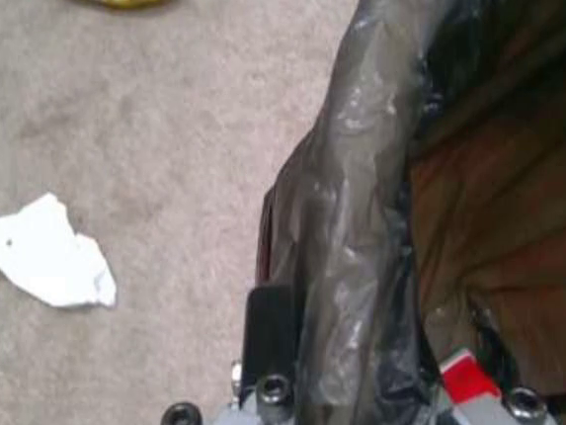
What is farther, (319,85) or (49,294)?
(319,85)

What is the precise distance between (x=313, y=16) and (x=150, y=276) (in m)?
0.379

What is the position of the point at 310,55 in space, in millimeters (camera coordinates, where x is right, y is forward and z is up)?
(35, 636, 150)

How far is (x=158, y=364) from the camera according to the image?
0.403 meters

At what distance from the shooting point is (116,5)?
2.208 feet

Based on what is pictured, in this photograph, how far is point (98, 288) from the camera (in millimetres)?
428

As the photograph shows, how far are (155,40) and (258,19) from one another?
5.54 inches

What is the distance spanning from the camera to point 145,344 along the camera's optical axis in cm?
41.1

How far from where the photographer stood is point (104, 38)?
63.3 centimetres

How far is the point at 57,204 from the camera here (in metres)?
0.443

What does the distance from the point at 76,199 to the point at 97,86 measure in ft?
0.454

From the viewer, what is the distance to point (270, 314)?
119 mm

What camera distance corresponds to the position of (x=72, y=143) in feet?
1.734

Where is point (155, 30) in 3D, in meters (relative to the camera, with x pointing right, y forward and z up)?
(-0.169, 0.648, 0.179)

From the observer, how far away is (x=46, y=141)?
527mm

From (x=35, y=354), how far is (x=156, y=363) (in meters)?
0.102

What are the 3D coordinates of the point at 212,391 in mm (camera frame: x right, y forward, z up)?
(-59, 393, -113)

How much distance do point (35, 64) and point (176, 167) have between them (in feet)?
0.739

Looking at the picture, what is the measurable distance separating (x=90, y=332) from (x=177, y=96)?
25.3cm

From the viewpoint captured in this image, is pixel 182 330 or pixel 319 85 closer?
pixel 182 330
